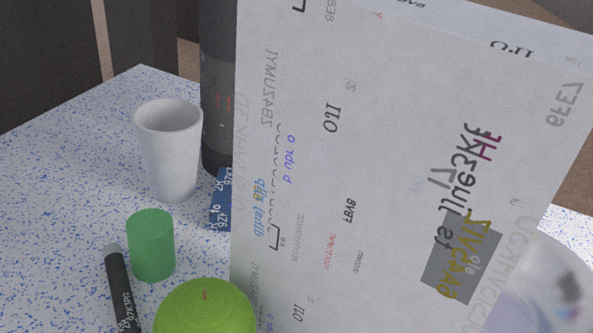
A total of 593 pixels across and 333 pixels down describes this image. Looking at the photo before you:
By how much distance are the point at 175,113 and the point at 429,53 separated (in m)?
0.367

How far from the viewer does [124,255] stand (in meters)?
0.478

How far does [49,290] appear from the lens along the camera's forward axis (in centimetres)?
43.7

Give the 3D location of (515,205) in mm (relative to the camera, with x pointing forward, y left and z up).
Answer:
(237, -107, -19)

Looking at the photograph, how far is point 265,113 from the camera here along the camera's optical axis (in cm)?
30.1

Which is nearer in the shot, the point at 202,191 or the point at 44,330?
the point at 44,330

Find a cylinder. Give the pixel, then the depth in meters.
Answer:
(151, 244), 0.425 meters

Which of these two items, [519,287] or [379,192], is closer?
[379,192]

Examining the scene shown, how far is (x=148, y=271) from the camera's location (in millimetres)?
445

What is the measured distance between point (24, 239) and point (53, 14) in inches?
16.33

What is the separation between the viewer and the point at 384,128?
25.8cm

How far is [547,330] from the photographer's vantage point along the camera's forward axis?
0.451 m

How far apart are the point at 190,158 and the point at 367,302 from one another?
0.857 ft

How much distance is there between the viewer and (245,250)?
0.382 meters

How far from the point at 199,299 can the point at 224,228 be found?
0.160m

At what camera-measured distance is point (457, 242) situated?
0.267 m

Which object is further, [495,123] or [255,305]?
[255,305]

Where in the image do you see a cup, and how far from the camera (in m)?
[169, 148], 0.487 m

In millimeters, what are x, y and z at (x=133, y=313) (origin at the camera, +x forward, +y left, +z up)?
(409, 137, -124)
